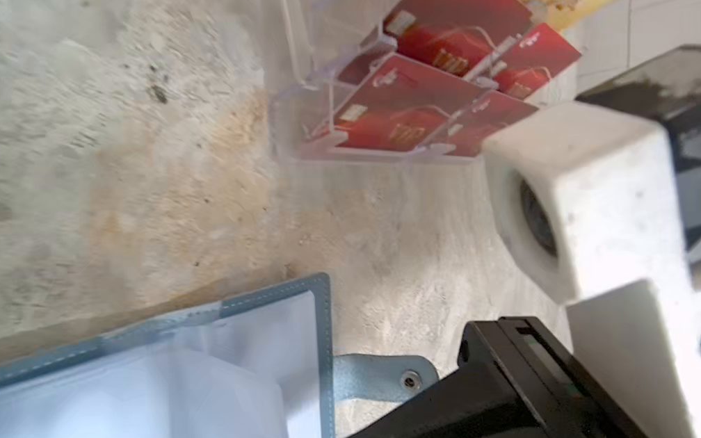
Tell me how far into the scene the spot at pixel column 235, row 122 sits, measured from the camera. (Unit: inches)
6.9 in.
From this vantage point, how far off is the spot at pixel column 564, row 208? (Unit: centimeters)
8.7 cm.
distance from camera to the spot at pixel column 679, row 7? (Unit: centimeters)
63.8 cm.
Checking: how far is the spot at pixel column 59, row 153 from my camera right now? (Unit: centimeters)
12.3 cm.
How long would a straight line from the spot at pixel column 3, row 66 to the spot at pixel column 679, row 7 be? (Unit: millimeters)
733 mm.
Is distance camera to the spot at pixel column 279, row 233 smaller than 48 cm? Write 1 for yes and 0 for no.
1
